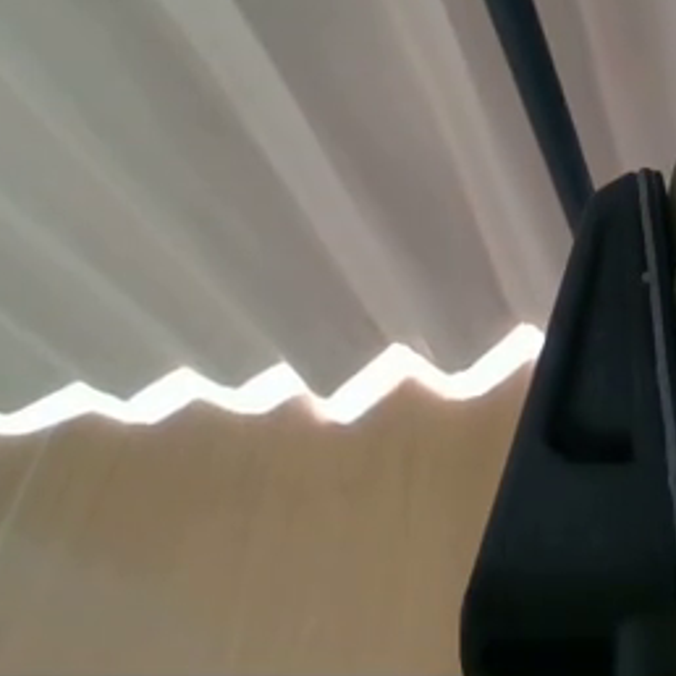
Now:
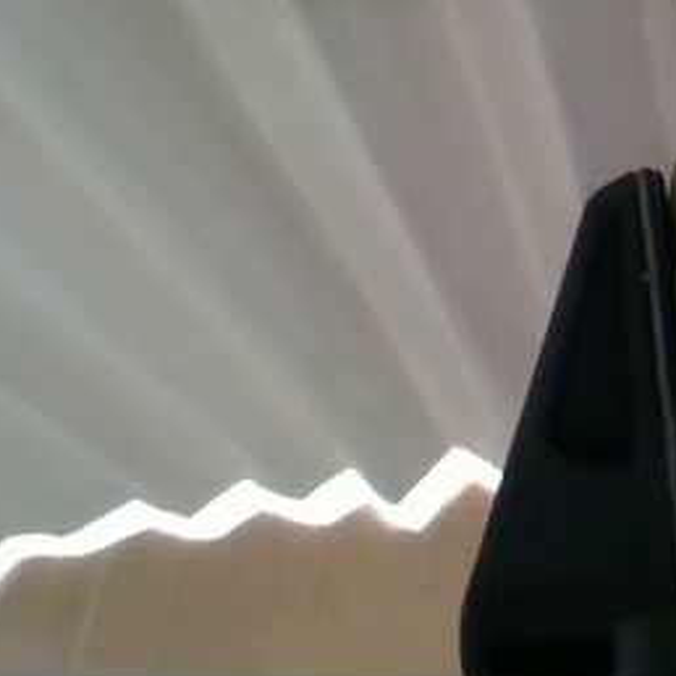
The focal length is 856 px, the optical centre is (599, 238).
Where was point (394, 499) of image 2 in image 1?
[325, 393]
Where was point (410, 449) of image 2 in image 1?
[341, 344]
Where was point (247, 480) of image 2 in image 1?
[184, 368]
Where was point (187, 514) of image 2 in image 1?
[125, 397]
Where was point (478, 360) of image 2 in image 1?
[387, 229]
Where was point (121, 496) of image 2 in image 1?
[64, 379]
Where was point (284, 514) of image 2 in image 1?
[218, 402]
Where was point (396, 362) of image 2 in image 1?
[299, 228]
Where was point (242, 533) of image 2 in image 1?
[177, 418]
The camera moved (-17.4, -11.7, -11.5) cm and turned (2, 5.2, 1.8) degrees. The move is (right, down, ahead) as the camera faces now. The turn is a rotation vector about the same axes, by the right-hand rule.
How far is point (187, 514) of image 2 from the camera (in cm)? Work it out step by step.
In image 1: (125, 397)
Lens distortion: small
With the camera's turn undone = (125, 397) rotated by (-2, -5.2, -1.8) degrees = (20, 455)
Parallax in x = 20 - 187 = -167 px
Pixels from centre = 20 - 599 = -579 px
Depth = (focal length · move right - pixels from centre · move ahead) / parallax = (856 · (-17.4) - (-579) · (-11.5)) / (-167) = (-14894.4 - 6658.5) / (-167) = -21552.9 / (-167) = 129.1 cm
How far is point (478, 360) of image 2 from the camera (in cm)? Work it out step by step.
In image 1: (387, 229)
Lens distortion: small
With the camera's turn undone = (387, 229) rotated by (-2, -5.2, -1.8) degrees = (303, 267)
Parallax in x = 303 - 478 = -175 px
Pixels from centre = 303 - 599 = -296 px
Depth = (focal length · move right - pixels from centre · move ahead) / parallax = (856 · (-17.4) - (-296) · (-11.5)) / (-175) = (-14894.4 - 3404) / (-175) = -18298.4 / (-175) = 104.6 cm
